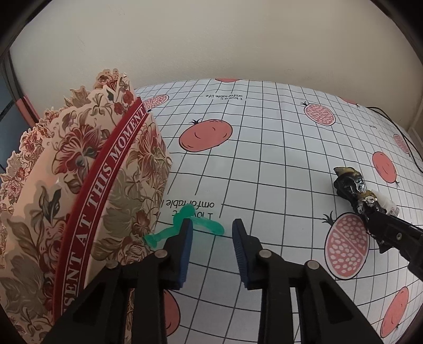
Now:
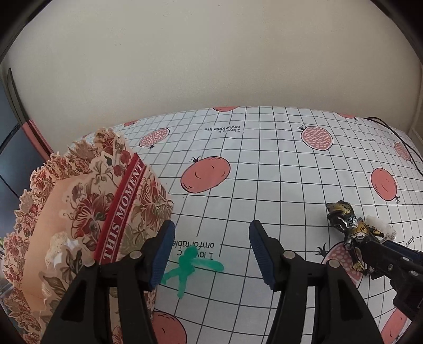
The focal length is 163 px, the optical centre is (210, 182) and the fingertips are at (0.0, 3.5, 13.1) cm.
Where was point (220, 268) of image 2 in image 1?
[221, 231]
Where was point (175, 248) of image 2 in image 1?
[170, 208]
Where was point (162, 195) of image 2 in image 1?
[162, 149]
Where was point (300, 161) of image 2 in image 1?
[304, 131]
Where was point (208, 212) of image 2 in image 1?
[208, 170]
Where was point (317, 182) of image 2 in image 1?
[321, 153]
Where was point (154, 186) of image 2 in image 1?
[154, 136]
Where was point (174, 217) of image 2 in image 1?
[171, 175]
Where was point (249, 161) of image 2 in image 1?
[252, 126]
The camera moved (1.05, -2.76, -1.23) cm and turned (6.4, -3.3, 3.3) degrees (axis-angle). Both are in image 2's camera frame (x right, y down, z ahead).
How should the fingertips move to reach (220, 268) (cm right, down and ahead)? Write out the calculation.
In image 1: (221, 231)
Lens distortion: too large to triangulate
Depth ≈ 14.3 cm
Right of the camera ≈ 1.0 cm
Down from the camera ≈ 8.5 cm
Offset = (right, down, depth) - fingertips = (1.0, 8.5, 14.3) - (0.0, 3.5, 13.1) = (1.0, 5.0, 1.2) cm
Between the fingers? no
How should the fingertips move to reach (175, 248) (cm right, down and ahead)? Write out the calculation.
In image 1: (170, 208)
Lens distortion: too large to triangulate
Depth ≈ 16.6 cm
Right of the camera ≈ -3.9 cm
Down from the camera ≈ 7.3 cm
Offset = (right, down, depth) - fingertips = (-3.9, 7.3, 16.6) - (0.0, 3.5, 13.1) = (-3.9, 3.8, 3.5) cm
Between the fingers? no
